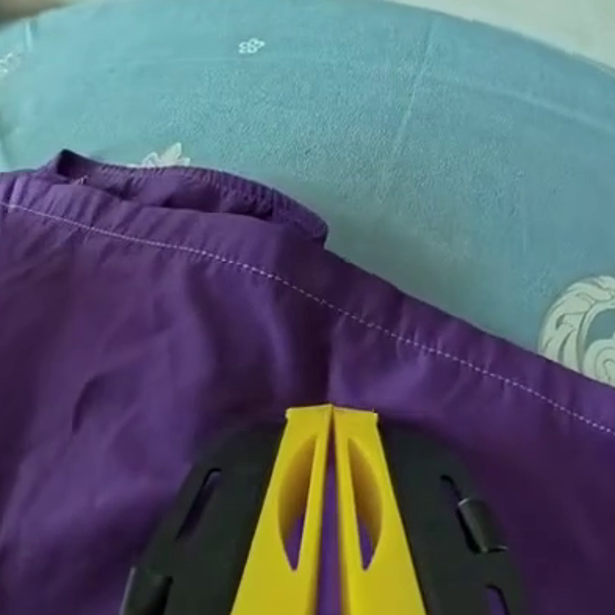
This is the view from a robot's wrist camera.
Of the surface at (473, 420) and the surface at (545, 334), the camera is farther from the surface at (545, 334).
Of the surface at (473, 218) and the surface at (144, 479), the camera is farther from the surface at (473, 218).
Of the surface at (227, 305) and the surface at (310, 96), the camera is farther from the surface at (310, 96).
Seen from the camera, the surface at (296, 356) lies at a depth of 8.0 inches.
